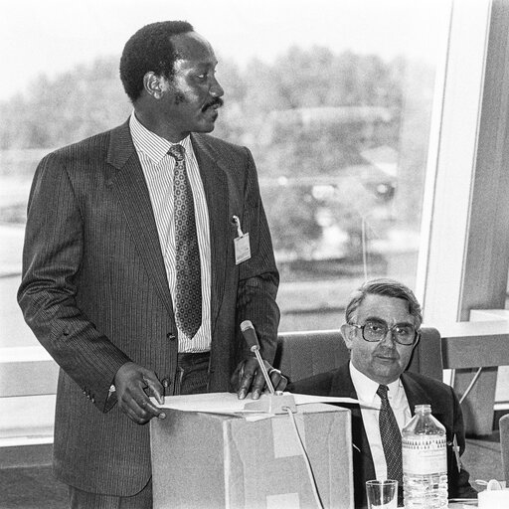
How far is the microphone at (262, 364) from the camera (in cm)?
427.7
